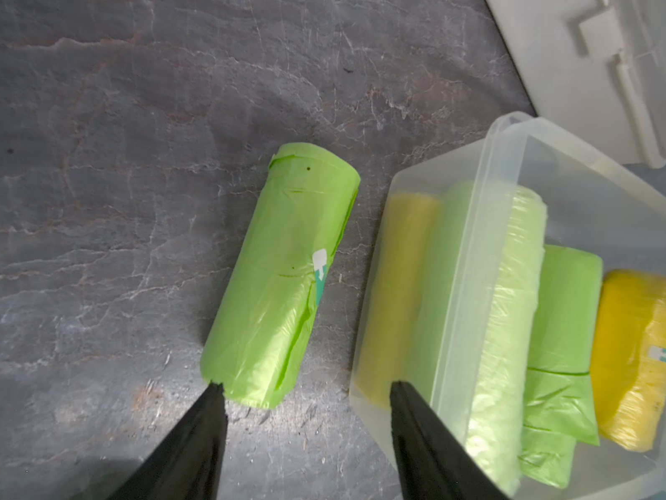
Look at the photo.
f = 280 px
the green roll at <255, 348> real width: 4.6 cm
the storage box at <610, 216> depth value: 22.1 cm
the storage box at <610, 216> distance from the green roll at <255, 348>: 28.8 cm
